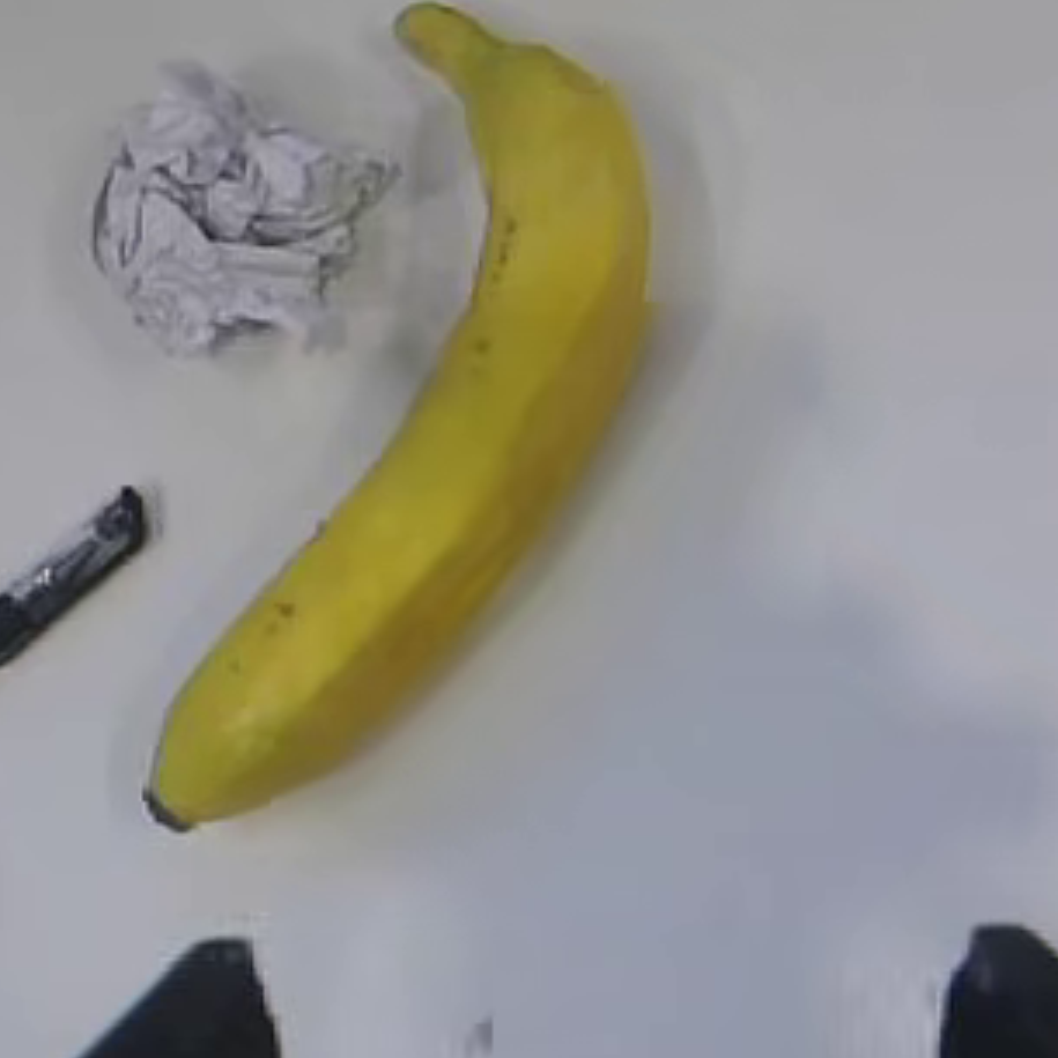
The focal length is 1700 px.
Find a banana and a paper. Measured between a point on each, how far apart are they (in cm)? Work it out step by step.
Banana: pixel (376, 601), depth ~ 34.8 cm
Paper: pixel (230, 213), depth ~ 37.7 cm
Difference in the image plane ~ 9.3 cm
Depth difference = 37.7 - 34.8 = 2.9 cm
Straight-line distance = sqrt(difference in the image plane**2 + depth difference**2) = sqrt(9.3**2 + 2.9**2) = 9.7 cm
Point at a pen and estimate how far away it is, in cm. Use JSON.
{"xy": [36, 601], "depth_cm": 39.9}
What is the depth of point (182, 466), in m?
0.40
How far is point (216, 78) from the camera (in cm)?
40.2
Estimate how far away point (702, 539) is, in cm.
37.1
